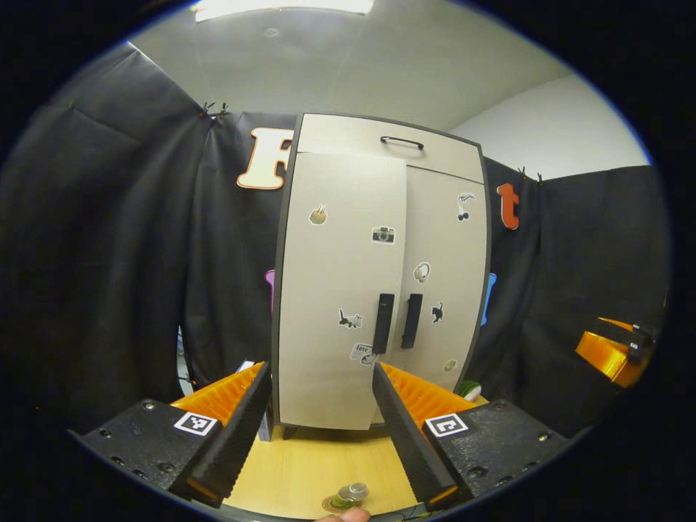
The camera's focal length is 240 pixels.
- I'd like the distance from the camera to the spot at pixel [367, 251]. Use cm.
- Depth: 46 cm.
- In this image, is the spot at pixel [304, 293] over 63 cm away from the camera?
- nope
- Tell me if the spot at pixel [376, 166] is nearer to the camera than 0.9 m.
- yep
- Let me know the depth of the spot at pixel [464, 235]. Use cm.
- Estimated at 52 cm.
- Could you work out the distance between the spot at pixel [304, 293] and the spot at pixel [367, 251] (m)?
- roughly 0.16 m
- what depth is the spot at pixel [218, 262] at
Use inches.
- Around 30 in.
